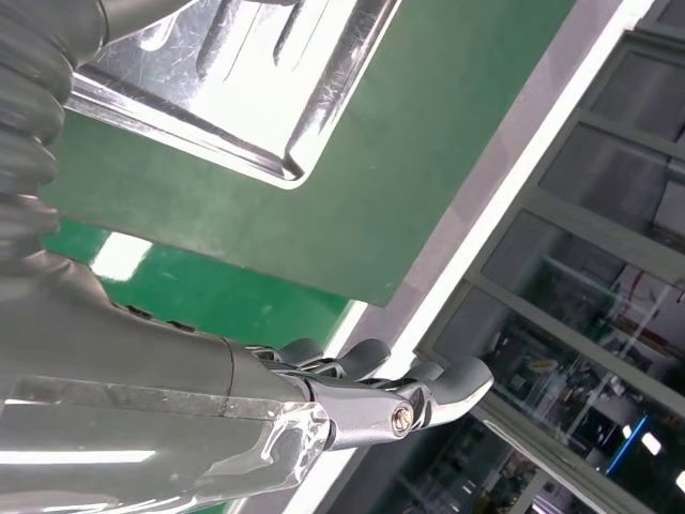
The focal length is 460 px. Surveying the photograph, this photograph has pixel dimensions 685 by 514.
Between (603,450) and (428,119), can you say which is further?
(603,450)

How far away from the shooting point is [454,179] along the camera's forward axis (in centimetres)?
65.7

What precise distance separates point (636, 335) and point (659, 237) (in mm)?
499

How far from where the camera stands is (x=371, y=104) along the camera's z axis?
0.473m

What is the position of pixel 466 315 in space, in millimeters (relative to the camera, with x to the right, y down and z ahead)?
(677, 318, 2485)

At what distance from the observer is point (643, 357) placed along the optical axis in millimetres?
2085

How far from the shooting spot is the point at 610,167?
2.325m

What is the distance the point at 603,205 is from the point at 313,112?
95.51 inches

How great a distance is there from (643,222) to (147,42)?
2.551 m

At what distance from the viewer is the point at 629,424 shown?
2.048 m

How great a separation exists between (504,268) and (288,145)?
2.336 m

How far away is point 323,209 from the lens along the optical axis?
0.502 metres

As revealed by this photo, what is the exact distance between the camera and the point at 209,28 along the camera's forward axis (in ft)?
0.794

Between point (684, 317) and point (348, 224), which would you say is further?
point (684, 317)

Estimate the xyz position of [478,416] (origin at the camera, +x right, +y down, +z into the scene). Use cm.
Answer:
(69.5, 80.8, 229.8)

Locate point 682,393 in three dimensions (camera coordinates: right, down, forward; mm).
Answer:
(1539, 618, 1983)

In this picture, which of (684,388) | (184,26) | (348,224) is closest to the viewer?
(184,26)

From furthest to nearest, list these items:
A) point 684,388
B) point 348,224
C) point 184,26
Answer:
point 684,388 → point 348,224 → point 184,26

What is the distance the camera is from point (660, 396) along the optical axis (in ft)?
6.546

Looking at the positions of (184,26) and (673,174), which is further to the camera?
(673,174)

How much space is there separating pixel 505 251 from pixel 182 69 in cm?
243.4

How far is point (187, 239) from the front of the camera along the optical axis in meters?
0.399

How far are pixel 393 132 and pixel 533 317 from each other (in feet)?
6.836
